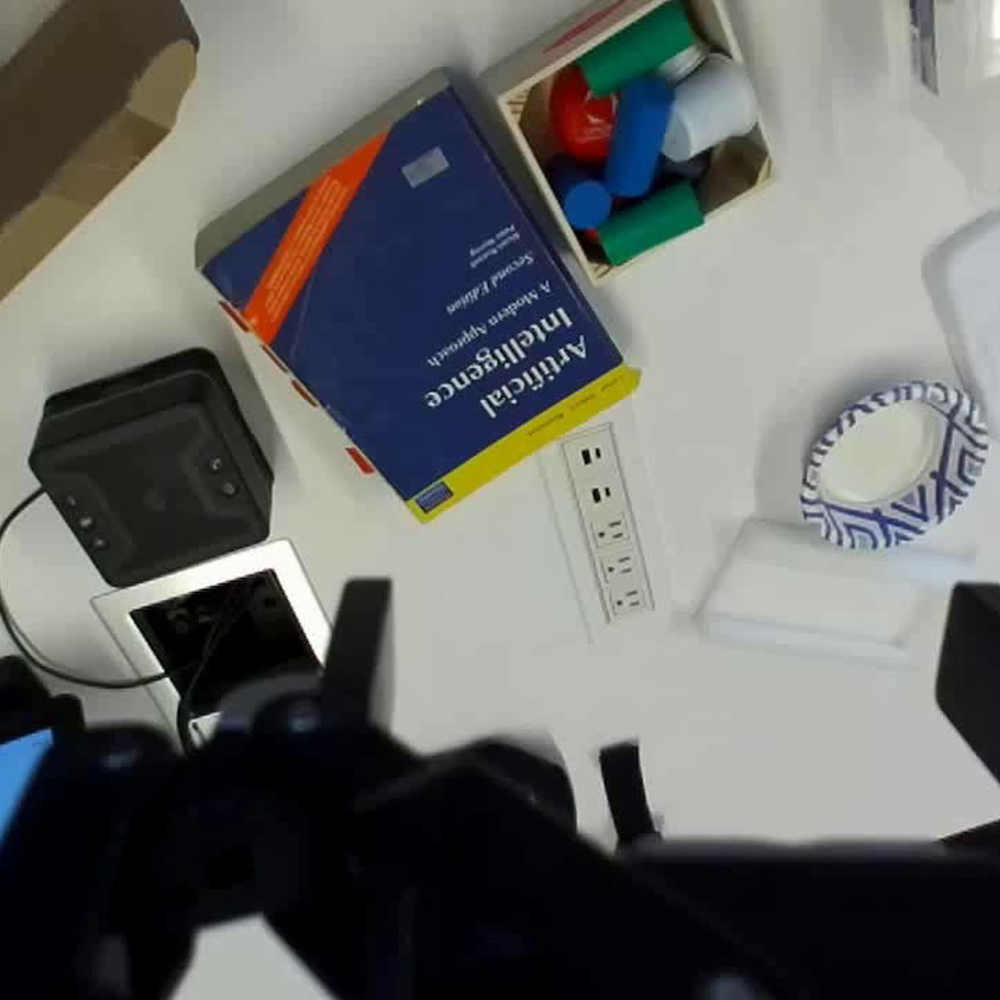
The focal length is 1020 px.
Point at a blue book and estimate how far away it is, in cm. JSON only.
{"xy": [438, 306], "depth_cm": 64.5}
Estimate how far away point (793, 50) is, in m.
0.635
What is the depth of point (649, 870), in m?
0.091
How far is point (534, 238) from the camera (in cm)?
63.1
